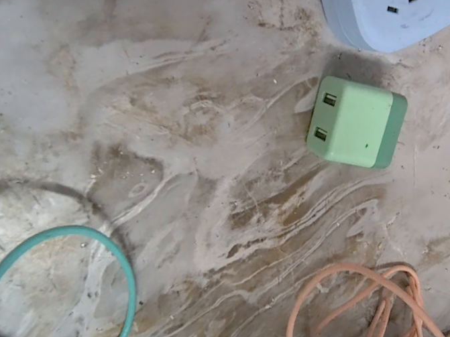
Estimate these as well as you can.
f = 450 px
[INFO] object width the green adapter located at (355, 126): 4.9 cm
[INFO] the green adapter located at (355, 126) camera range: 23.7 cm
